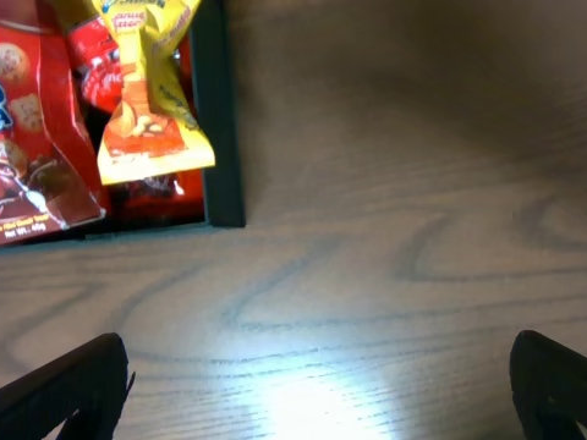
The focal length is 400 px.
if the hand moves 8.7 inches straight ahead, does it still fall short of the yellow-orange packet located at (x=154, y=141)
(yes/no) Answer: no
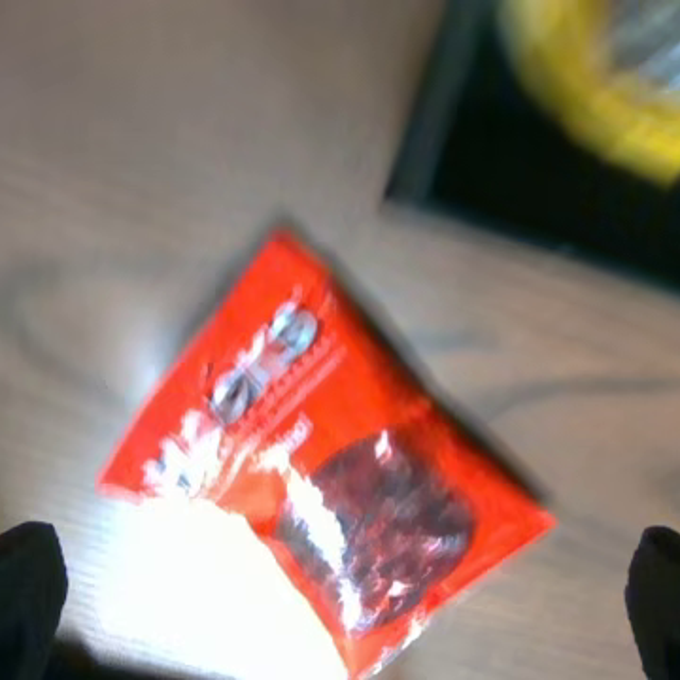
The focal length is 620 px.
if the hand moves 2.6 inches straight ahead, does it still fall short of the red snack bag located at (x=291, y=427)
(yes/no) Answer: yes
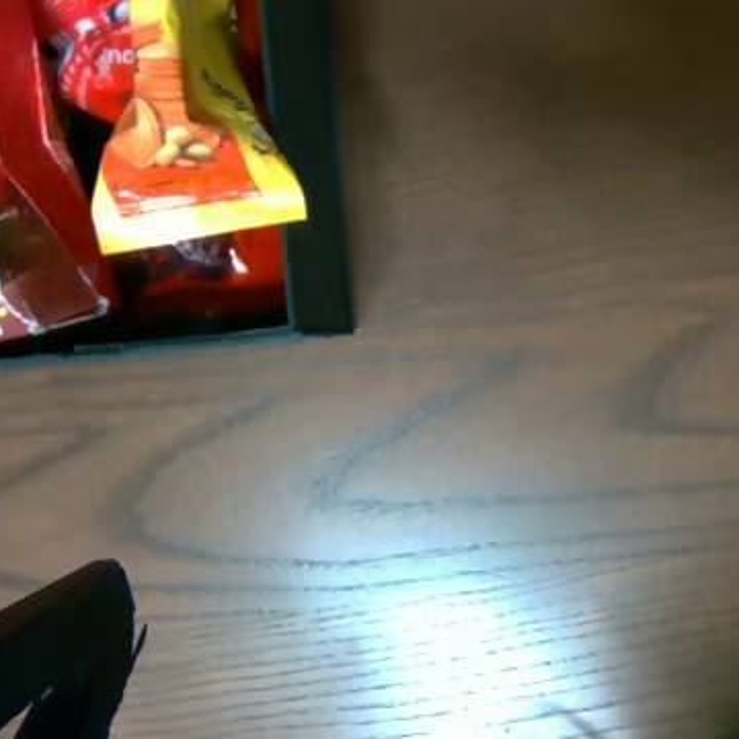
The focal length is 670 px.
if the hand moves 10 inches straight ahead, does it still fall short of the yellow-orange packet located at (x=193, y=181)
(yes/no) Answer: no
